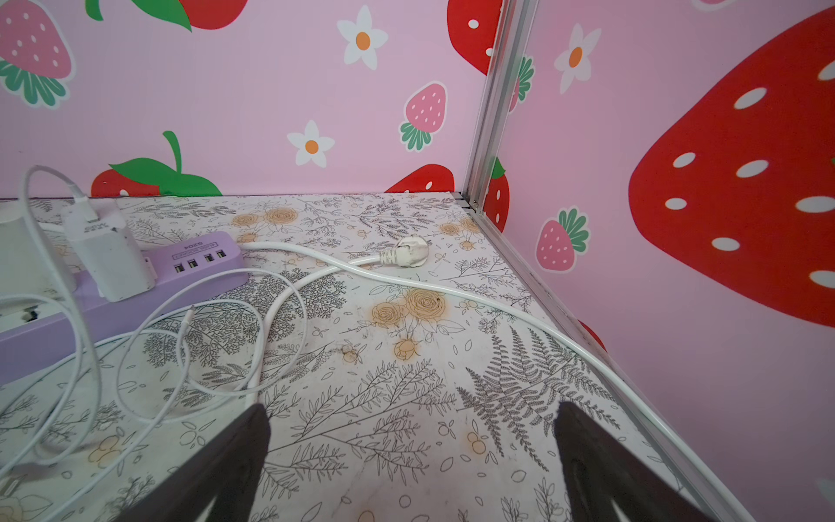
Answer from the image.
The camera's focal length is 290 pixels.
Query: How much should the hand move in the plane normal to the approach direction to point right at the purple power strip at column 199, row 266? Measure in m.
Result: Left 0.178 m, then down 0.035 m
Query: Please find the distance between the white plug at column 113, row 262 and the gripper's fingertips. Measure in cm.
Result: 23.1 cm
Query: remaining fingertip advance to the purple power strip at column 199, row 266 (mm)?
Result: 158 mm
